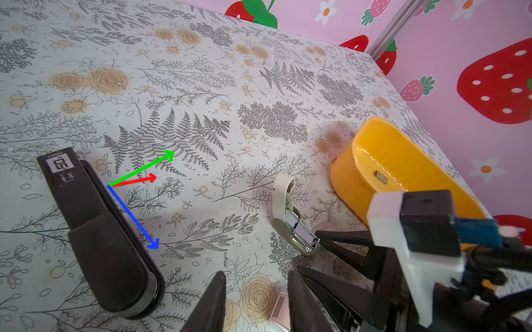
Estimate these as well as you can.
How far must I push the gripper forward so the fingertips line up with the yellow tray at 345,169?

In the pointing direction, the distance still to close between the jaws and the yellow tray at 345,169 is 17.4 cm.

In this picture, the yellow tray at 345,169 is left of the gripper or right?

In this image, the yellow tray at 345,169 sits on the gripper's right.

